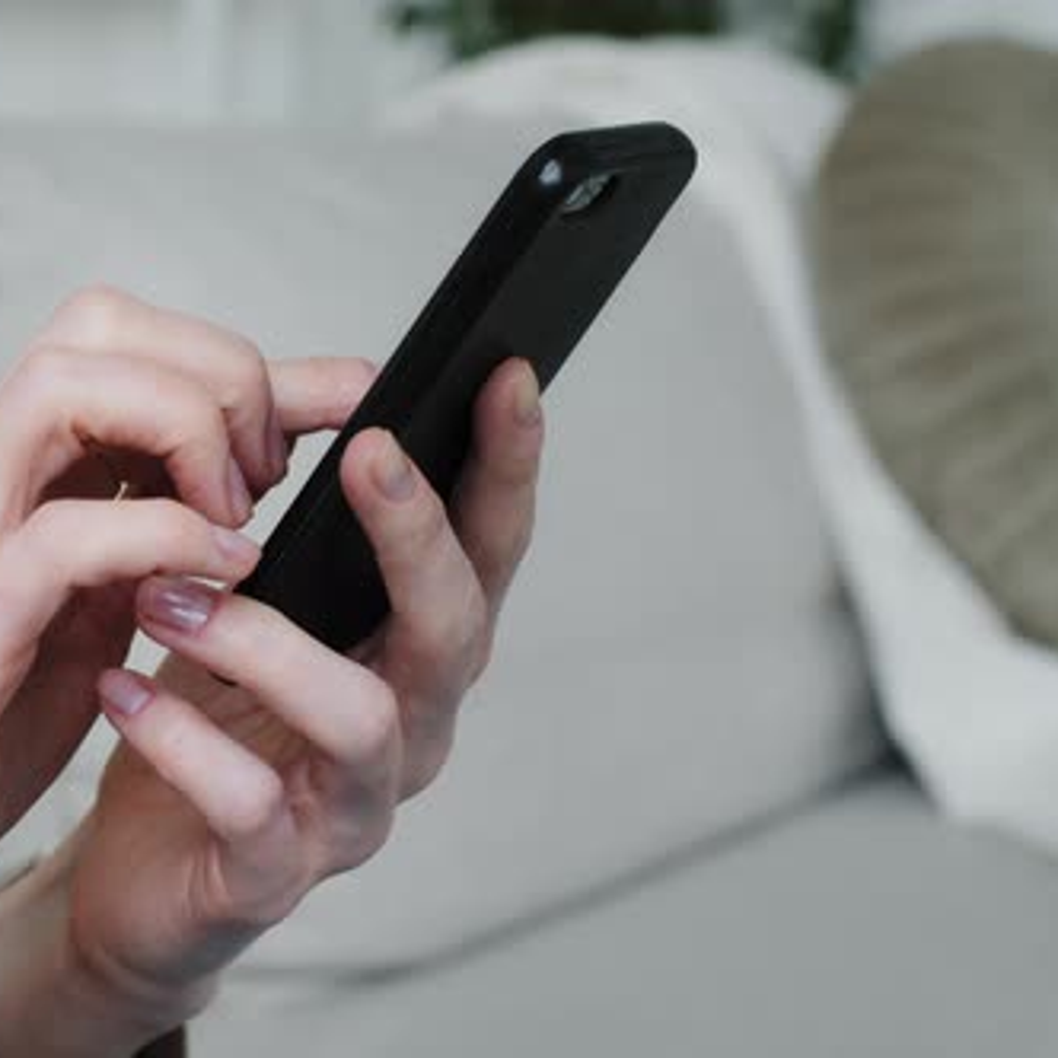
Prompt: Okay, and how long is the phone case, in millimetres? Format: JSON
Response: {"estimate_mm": 130}

